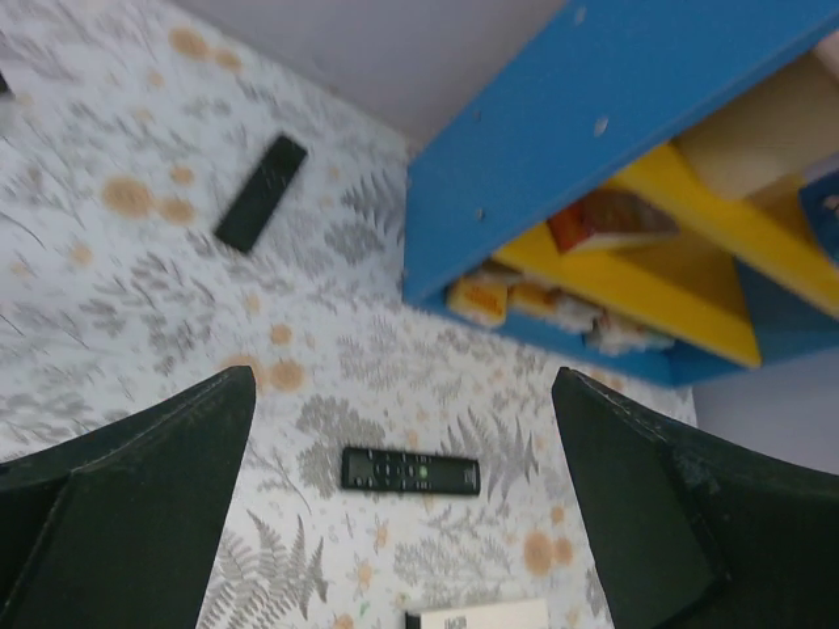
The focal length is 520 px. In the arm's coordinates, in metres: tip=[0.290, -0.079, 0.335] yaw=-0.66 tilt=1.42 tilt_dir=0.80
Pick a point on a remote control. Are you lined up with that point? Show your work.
Remote control: pixel (369, 471)
Spot straight below the gripper: (163, 510)
Error right in the image ≈ 0.160 m
Error up in the image ≈ 0.046 m
Image right, in the arm's axes = (cos(yaw), sin(yaw)) = (cos(-0.66), sin(-0.66)) = (0.790, -0.613)
Image up, in the arm's axes = (-sin(yaw), cos(yaw)) = (0.613, 0.790)
Move = error right × image right + error up × image up = 0.160 × (0.790, -0.613) + 0.046 × (0.613, 0.790) = (0.155, -0.062) m
Goal = tip + move = (0.290, -0.079) + (0.155, -0.062) = (0.445, -0.141) m
Length of the move = √(0.155² + (-0.062)²) = 0.167 m
Lined up (within 0.02 m)? 0.167 ≥ 0.02, so no
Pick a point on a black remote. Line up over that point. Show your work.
Black remote: pixel (243, 223)
Spot straight below the gripper: (163, 510)
Error right in the image ≈ 0.009 m
Error up in the image ≈ 0.250 m
Image right, in the arm's axes = (cos(yaw), sin(yaw)) = (cos(-0.66), sin(-0.66)) = (0.790, -0.613)
Image up, in the arm's axes = (-sin(yaw), cos(yaw)) = (0.613, 0.790)
Move = error right × image right + error up × image up = 0.009 × (0.790, -0.613) + 0.250 × (0.613, 0.790) = (0.160, 0.192) m
Goal = tip + move = (0.290, -0.079) + (0.160, 0.192) = (0.450, 0.113) m
Length of the move = √(0.160² + 0.192²) = 0.250 m
Lined up to begin with (within 0.02 m)? 0.250 ≥ 0.02, so no
